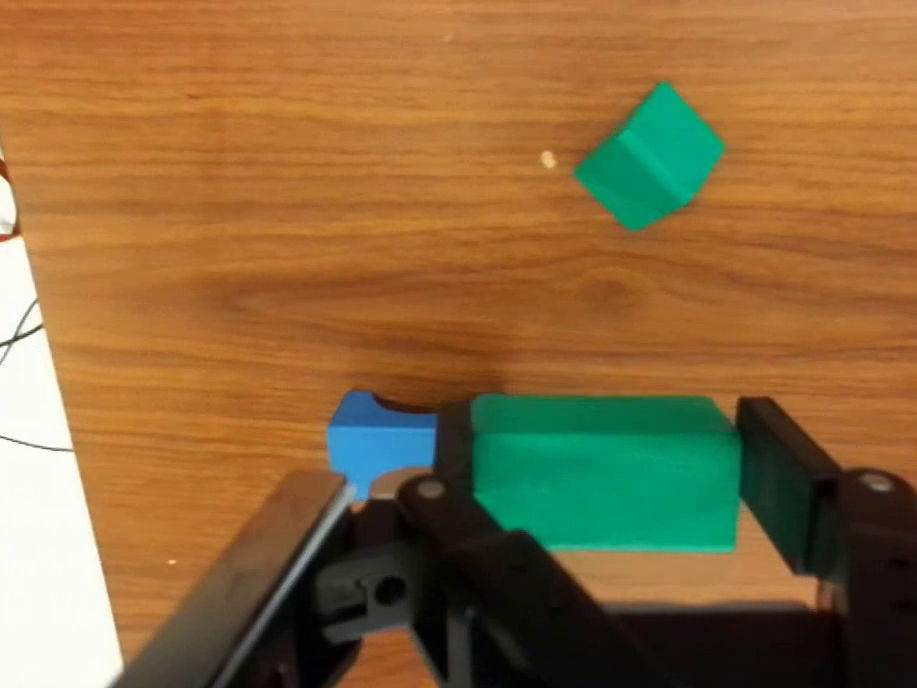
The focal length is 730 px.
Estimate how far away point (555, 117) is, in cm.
23.3
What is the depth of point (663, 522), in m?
0.162
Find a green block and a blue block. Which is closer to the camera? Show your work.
Green block: at (605, 471), depth ≈ 16.2 cm
Blue block: at (379, 438), depth ≈ 24.4 cm
Comparison: 16.2 < 24.4
Closer: green block
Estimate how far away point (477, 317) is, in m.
0.258
